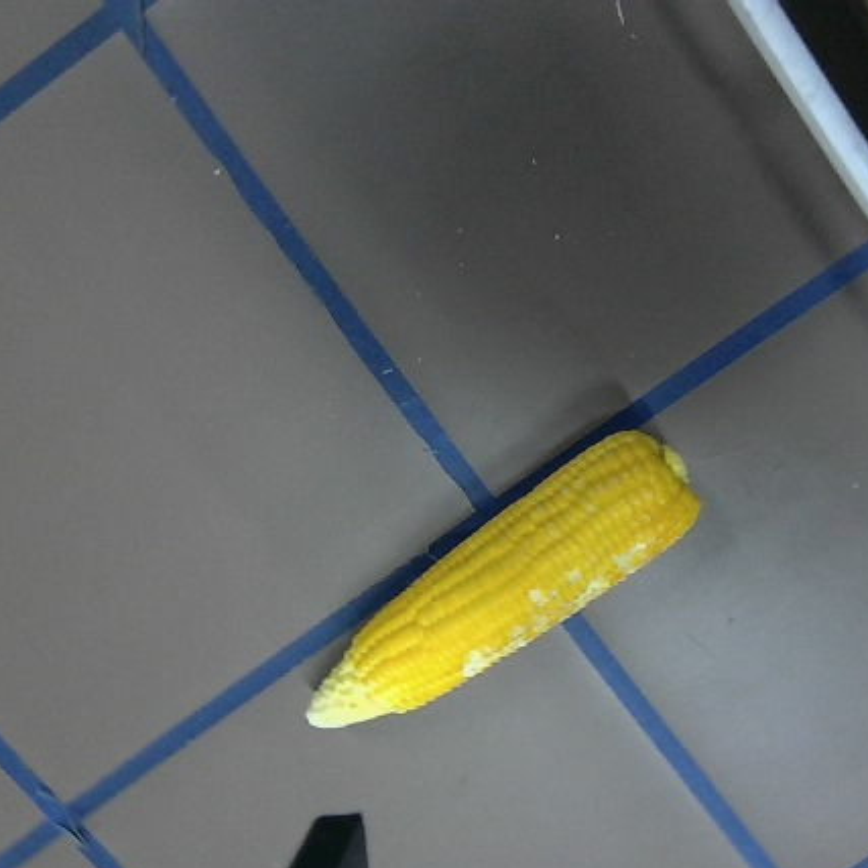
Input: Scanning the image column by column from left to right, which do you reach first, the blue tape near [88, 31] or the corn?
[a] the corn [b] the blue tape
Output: b
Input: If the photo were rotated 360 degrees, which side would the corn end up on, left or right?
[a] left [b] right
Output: b
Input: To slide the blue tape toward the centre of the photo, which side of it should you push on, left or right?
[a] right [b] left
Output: b
